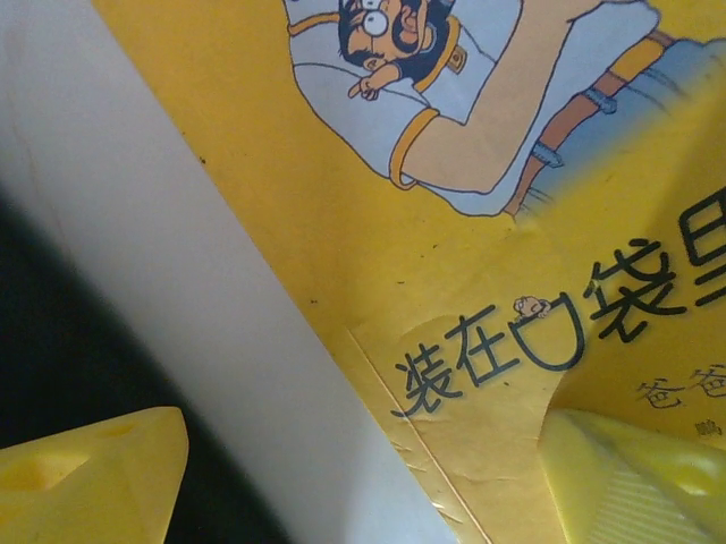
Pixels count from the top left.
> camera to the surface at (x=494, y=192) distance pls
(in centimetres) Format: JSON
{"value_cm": 8.4}
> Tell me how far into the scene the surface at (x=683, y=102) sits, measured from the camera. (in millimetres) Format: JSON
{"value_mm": 69}
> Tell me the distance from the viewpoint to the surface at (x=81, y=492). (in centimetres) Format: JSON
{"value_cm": 6.2}
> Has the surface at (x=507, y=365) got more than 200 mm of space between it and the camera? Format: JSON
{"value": false}
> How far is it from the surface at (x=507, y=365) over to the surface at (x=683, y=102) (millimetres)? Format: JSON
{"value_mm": 57}
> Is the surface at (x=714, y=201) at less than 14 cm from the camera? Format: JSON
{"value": true}
